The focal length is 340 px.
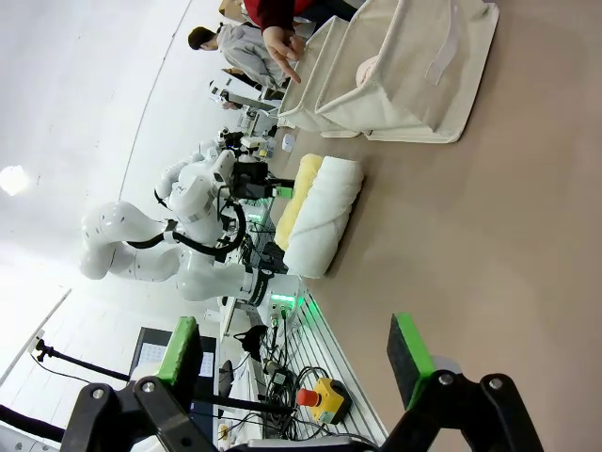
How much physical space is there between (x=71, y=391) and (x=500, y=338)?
9.511ft

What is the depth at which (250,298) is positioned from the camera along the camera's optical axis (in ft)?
3.550

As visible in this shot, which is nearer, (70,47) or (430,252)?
(430,252)

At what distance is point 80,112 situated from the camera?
3.992m

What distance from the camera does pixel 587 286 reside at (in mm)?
180

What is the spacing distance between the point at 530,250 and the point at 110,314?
4031 millimetres

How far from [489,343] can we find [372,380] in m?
0.179

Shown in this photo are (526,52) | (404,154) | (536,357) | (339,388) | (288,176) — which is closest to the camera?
(536,357)

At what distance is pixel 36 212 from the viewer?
13.254 ft

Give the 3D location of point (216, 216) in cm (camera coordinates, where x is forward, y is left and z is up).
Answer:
(80.6, 20.6, 4.0)

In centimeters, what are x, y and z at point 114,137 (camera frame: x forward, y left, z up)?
(423.8, 269.3, 136.9)

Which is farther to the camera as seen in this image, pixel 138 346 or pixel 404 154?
pixel 138 346

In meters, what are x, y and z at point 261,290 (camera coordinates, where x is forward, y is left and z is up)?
(1.078, 0.131, -0.187)

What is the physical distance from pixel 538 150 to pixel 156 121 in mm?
4986

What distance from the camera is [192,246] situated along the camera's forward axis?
79.8cm

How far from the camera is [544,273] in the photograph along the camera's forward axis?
22.1cm

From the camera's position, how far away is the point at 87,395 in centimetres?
7.7

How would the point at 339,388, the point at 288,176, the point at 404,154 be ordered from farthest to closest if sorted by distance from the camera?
the point at 288,176, the point at 339,388, the point at 404,154

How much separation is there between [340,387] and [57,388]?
2537 mm

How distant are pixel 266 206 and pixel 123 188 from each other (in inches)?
131.12

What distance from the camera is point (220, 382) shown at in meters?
1.347

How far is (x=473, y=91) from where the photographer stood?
346 millimetres

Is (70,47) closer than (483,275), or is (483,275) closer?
(483,275)
